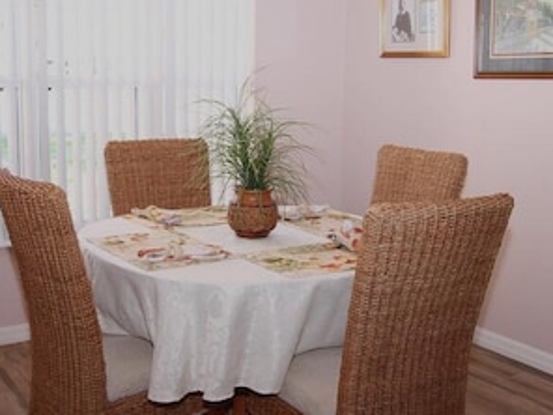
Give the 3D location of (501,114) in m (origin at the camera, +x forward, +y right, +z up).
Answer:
(3.64, 1.09, 0.45)

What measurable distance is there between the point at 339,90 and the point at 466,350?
9.27 feet

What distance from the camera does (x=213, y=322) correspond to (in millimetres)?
2028

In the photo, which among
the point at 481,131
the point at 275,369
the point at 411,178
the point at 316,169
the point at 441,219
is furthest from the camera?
the point at 316,169

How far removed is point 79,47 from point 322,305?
2229 mm

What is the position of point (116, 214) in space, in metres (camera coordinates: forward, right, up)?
(3.26, -0.70, -0.03)

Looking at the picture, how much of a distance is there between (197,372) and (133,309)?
32 centimetres

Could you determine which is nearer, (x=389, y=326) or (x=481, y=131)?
(x=389, y=326)

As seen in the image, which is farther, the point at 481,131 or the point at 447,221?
the point at 481,131

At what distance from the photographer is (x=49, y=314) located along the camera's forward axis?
2.12 metres

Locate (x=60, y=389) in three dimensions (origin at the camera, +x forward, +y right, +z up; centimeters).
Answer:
(216, -62, -52)

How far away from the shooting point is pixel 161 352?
204 centimetres

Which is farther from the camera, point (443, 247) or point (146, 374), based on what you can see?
point (146, 374)

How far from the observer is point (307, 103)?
4.54 meters

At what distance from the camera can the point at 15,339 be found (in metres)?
3.78

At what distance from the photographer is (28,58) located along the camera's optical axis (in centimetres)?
358

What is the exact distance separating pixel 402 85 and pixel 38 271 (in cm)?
266

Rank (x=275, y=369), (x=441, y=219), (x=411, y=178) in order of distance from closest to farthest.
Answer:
(x=441, y=219) < (x=275, y=369) < (x=411, y=178)

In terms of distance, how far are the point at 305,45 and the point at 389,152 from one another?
1.52 m

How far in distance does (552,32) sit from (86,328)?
2.44m

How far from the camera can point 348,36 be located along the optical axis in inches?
180

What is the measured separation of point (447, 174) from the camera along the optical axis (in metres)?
2.88

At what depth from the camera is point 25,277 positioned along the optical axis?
2.18 m
